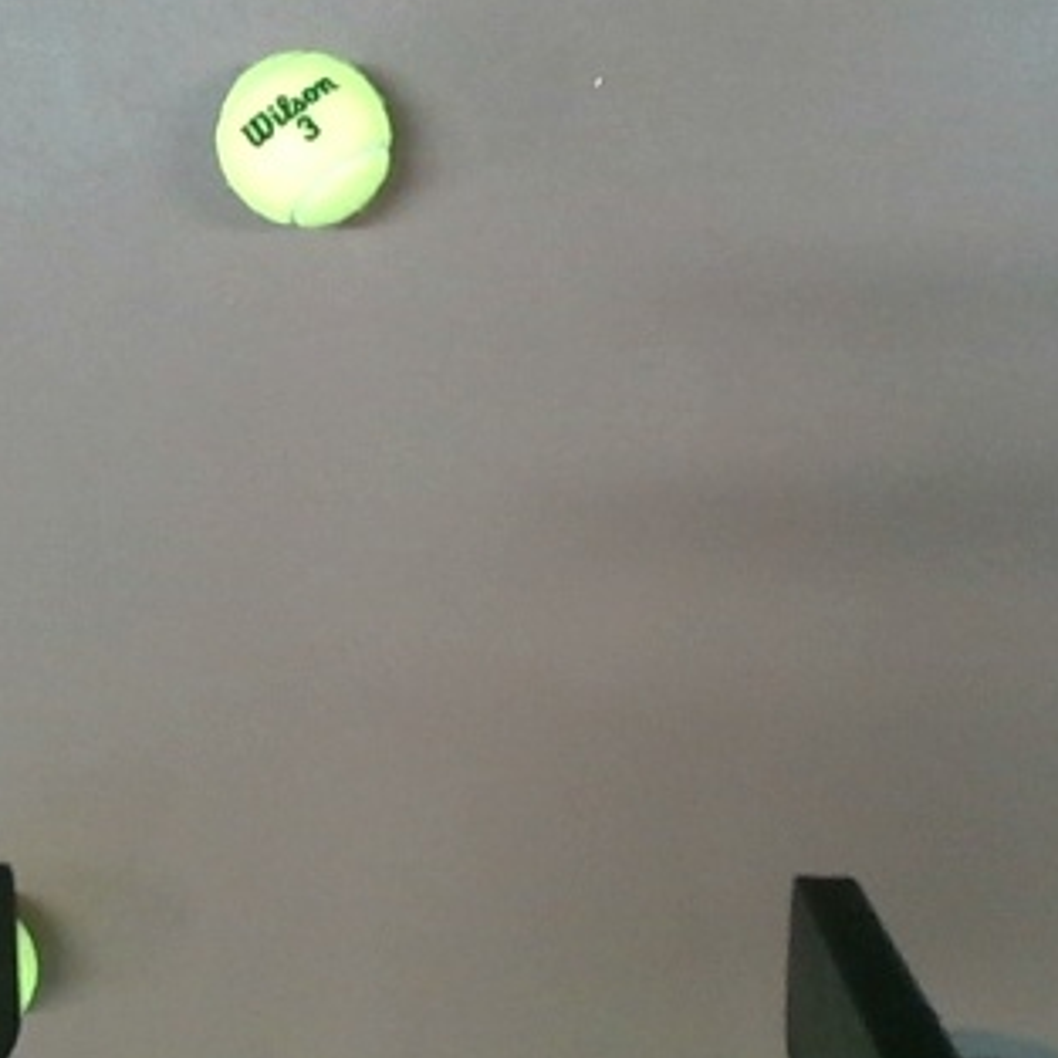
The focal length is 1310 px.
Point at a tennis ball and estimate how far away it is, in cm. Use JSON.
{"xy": [299, 136], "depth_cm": 49.5}
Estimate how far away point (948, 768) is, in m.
0.62
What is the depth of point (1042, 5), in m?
0.54
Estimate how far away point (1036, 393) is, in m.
0.58
